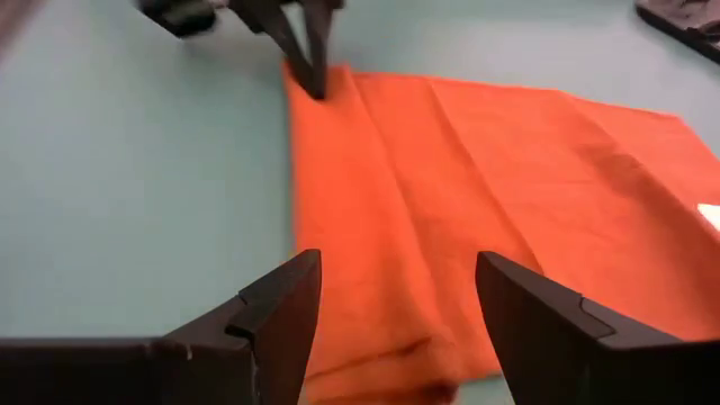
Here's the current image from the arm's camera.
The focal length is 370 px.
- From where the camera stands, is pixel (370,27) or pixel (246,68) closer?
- Pixel (246,68)
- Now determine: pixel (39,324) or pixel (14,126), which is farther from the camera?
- Pixel (14,126)
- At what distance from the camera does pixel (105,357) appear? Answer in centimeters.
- 3.3 centimetres
